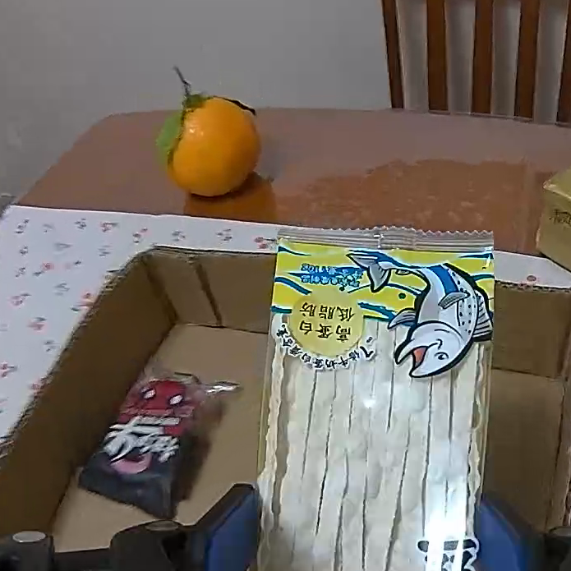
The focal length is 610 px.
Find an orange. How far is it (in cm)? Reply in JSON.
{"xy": [213, 146], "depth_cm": 43.6}
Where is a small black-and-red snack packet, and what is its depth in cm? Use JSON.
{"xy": [159, 434], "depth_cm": 29.7}
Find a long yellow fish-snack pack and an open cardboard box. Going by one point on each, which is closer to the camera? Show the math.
Long yellow fish-snack pack: at (381, 389), depth ≈ 14.7 cm
Open cardboard box: at (564, 339), depth ≈ 29.8 cm
Compare the depths: 14.7 < 29.8
Answer: long yellow fish-snack pack
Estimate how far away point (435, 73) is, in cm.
103.1
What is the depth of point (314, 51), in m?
1.157
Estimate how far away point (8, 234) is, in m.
0.490
